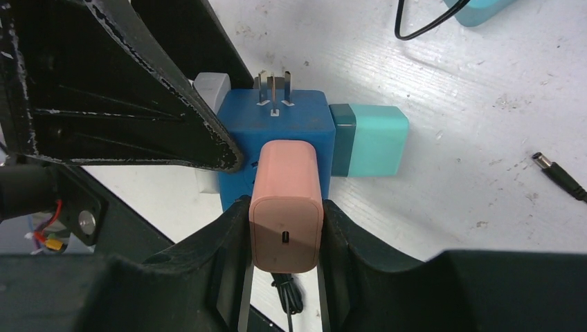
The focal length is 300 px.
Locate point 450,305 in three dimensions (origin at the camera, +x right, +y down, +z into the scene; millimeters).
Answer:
(18, 16, 34)

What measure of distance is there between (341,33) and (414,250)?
0.561 ft

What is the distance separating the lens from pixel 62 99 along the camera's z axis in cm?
10.6

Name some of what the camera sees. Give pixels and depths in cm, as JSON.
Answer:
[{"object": "black barrel connector", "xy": [554, 173], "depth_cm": 17.9}, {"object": "pink plug", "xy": [285, 200], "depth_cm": 10.7}, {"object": "socket", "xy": [277, 121], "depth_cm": 14.6}]

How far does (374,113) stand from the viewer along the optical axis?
0.557 ft

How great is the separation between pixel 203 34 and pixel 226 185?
0.09 metres

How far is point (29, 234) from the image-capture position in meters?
0.43

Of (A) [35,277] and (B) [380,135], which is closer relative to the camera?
(A) [35,277]

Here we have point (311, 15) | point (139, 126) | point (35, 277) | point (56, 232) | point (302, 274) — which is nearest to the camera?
point (35, 277)

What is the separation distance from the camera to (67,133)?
0.385ft

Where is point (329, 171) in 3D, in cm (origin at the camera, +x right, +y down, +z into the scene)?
(1.9, 0.3, 15.2)

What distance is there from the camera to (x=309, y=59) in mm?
237

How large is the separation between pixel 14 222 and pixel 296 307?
456 millimetres

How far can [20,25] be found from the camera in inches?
3.26

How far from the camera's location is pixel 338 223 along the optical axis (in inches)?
4.09

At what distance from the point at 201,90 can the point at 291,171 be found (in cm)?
7.6

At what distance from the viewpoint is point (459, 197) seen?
8.11 inches

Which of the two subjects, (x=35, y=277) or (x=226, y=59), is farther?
(x=226, y=59)
